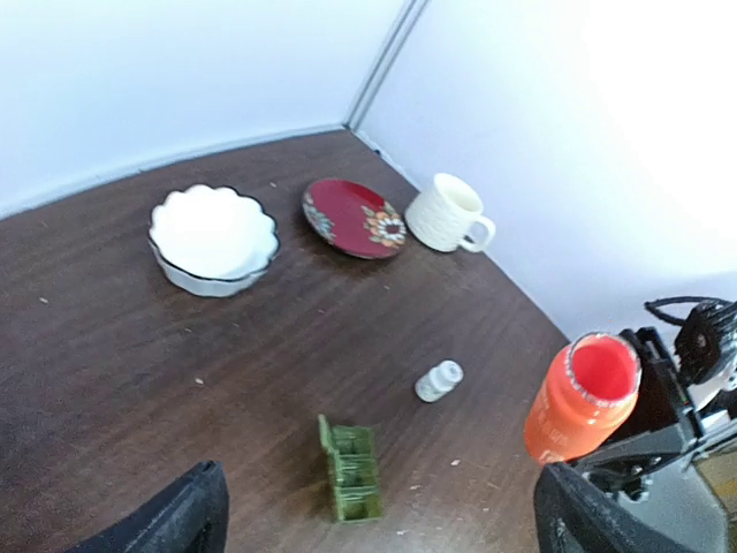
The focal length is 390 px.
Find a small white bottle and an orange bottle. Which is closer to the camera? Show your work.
Small white bottle: at (443, 377), depth ≈ 38.9 cm
Orange bottle: at (587, 396), depth ≈ 16.0 cm
Comparison: 16.0 < 38.9
Closer: orange bottle
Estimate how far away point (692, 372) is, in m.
0.187
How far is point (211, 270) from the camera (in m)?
0.386
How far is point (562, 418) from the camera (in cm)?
17.4
